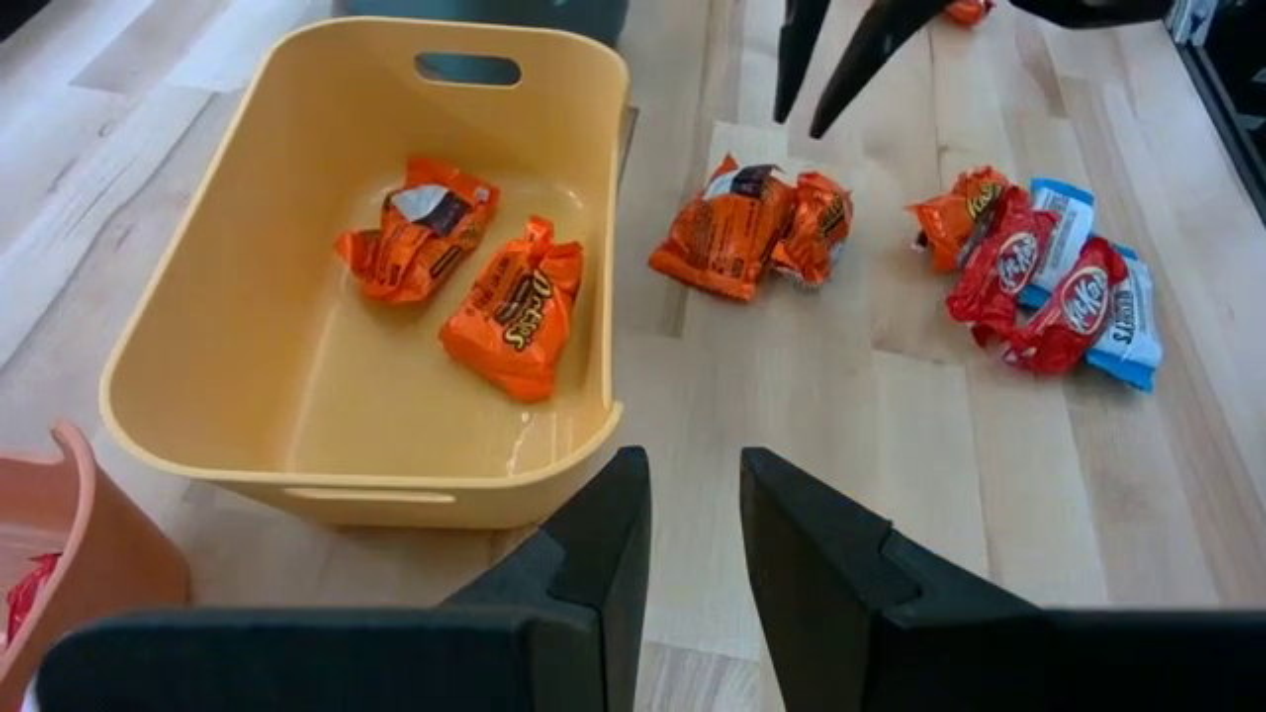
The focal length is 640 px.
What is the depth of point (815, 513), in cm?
7.9
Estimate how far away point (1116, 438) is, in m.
0.28
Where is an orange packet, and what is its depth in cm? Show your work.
Location: (507, 329)
Endpoints: (484, 377), (578, 245)
Apparent size = √((578 - 484)² + (377 - 245)²) = 162 px
Actual size ≈ 6.7 cm
Distance from the camera = focal length · actual size / apparent size = 640 · 6.7 / 162 = 26.5 cm
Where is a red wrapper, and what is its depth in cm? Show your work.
Location: (1053, 339)
Endpoints: (1052, 297), (1098, 334)
Apparent size = √((1098 - 1052)² + (334 - 297)²) = 59 px
Actual size ≈ 2.6 cm
Distance from the camera = focal length · actual size / apparent size = 640 · 2.6 / 59 = 28.2 cm
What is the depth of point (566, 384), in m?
0.27
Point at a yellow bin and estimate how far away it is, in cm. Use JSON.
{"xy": [287, 394], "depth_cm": 25.2}
